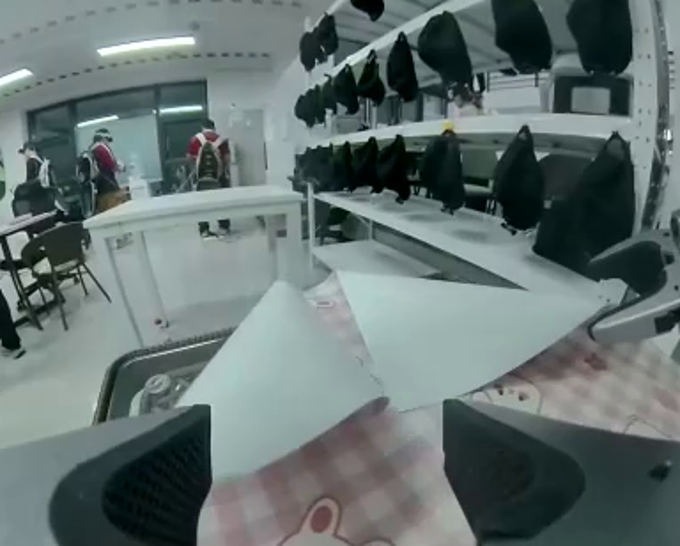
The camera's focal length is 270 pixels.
<question>farther from camera: the surface at column 425, row 483 or the surface at column 548, row 261?
[A] the surface at column 548, row 261
[B] the surface at column 425, row 483</question>
<answer>[A]</answer>
<question>farther from camera: the surface at column 560, row 210 or the surface at column 176, row 252?
[A] the surface at column 560, row 210
[B] the surface at column 176, row 252</question>
<answer>[B]</answer>
<question>farther from camera: the surface at column 468, row 374 or the surface at column 195, row 250?
[A] the surface at column 195, row 250
[B] the surface at column 468, row 374</question>
<answer>[A]</answer>
<question>The surface at column 560, row 210 to the surface at column 548, row 261, how far?
[A] 0.163 m
[B] 0.323 m</question>
<answer>[A]</answer>
<question>Along the viewing direction, how far away is the surface at column 424, row 82?
[A] 1.458 m
[B] 0.732 m</question>
<answer>[A]</answer>
